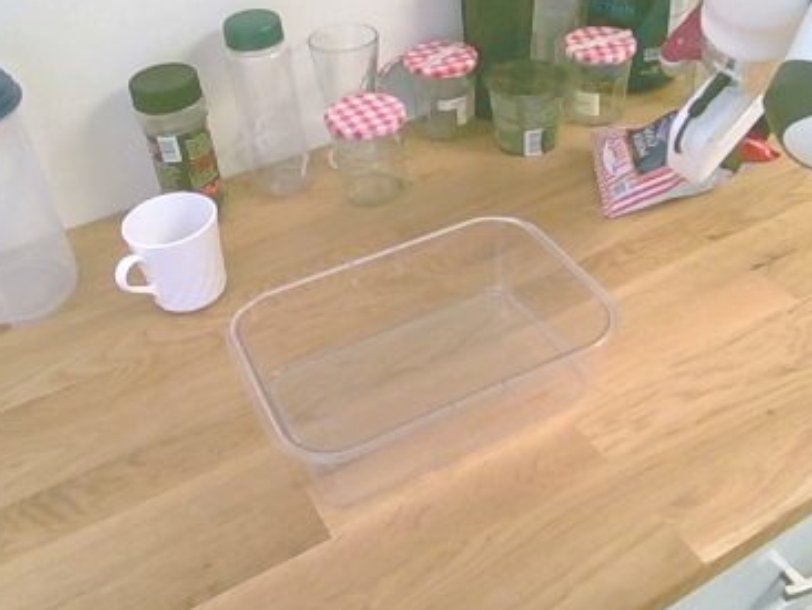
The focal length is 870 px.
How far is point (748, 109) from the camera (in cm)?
73.2
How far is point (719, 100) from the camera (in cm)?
70.2
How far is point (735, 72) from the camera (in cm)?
67.2
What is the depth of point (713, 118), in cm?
69.8
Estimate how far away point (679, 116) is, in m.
0.708
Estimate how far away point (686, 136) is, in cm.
70.2
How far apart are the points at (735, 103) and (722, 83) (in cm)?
2.2
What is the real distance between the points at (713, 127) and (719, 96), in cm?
2.8
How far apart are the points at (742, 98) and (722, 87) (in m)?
0.024
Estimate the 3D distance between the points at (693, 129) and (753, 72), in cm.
6.4
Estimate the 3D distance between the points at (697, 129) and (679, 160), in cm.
3.9
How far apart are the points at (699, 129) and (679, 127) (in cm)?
2.1
